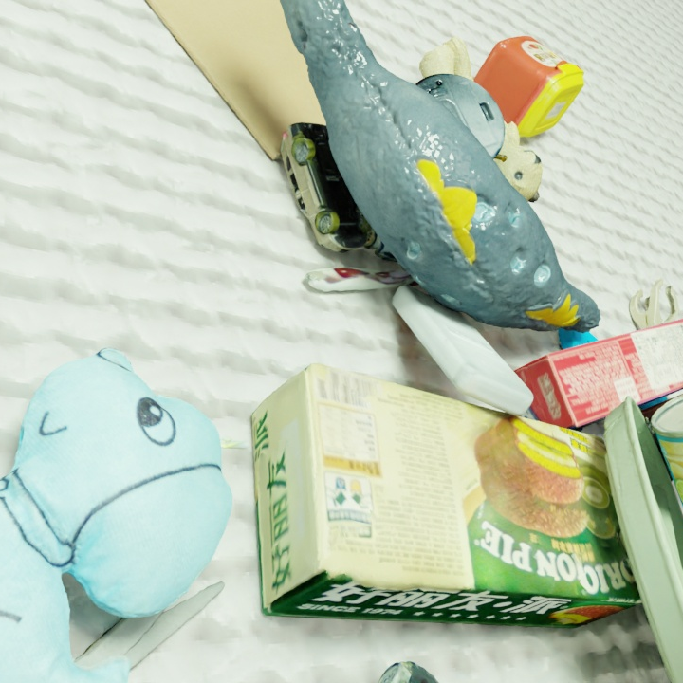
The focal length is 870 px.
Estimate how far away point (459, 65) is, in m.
0.72
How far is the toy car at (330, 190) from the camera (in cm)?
58.3
